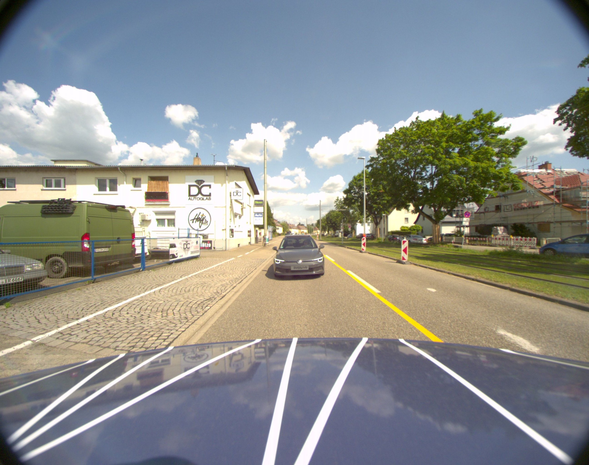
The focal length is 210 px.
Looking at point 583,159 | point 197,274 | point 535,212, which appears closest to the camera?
point 197,274

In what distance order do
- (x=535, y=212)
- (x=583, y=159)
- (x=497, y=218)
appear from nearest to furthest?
(x=583, y=159) < (x=535, y=212) < (x=497, y=218)

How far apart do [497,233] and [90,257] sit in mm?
37095

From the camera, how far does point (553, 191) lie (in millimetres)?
24206

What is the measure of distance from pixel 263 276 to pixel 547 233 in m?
34.5

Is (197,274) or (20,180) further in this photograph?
(20,180)

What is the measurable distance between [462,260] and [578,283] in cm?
561

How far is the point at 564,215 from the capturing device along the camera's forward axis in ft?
73.9

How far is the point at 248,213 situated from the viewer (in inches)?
976

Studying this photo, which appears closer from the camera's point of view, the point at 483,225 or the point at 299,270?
the point at 299,270

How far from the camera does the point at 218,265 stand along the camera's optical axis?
34.6 ft

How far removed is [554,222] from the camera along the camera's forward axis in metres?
22.6

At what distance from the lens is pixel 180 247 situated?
1055 cm

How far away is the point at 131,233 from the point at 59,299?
3835mm

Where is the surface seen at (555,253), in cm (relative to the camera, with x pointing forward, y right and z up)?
(1217, 1530, -109)

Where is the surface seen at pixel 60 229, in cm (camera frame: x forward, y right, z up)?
(661, -752, 17)

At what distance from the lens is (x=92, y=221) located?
22.9 ft

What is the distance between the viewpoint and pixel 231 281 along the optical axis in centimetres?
722

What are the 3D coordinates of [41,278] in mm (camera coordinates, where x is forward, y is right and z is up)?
(4812, -5919, -1008)

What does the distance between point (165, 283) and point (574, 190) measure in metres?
38.6

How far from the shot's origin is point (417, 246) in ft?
77.1

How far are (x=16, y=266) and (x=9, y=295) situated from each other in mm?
1022

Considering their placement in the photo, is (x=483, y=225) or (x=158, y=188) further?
(x=483, y=225)
